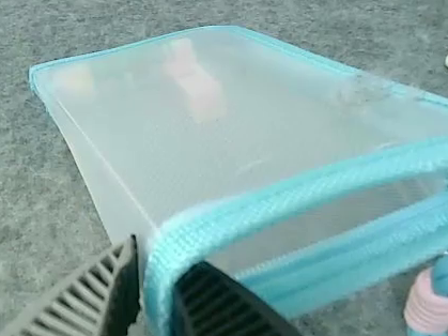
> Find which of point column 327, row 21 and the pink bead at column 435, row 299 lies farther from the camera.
Looks like point column 327, row 21.
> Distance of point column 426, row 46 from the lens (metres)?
The camera is 0.305 m from point column 426, row 46.
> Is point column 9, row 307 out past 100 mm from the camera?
Yep
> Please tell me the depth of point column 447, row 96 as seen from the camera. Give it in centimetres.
27.9 cm or so.
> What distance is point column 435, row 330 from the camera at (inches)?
Point column 435, row 330 sits about 7.2 in away.
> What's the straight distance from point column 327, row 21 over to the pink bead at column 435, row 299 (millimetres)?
Roughly 207 mm in a straight line.
